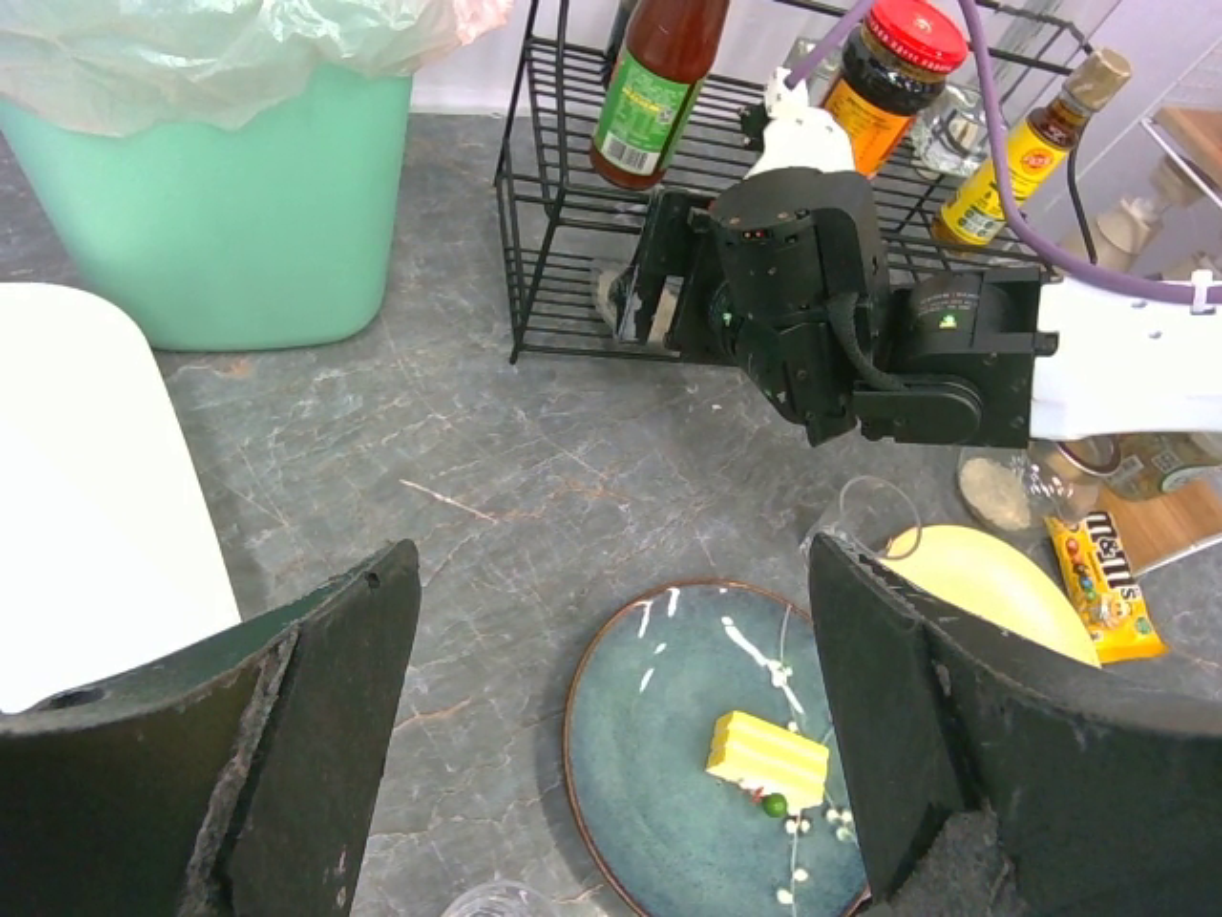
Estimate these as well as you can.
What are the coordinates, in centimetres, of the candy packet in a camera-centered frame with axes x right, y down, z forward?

39.3, 10.2, 61.0

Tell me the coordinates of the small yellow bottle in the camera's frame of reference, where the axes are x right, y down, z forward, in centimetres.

27.5, -20.9, 48.7

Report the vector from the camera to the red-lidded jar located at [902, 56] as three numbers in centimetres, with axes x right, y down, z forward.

15.8, -22.9, 42.0

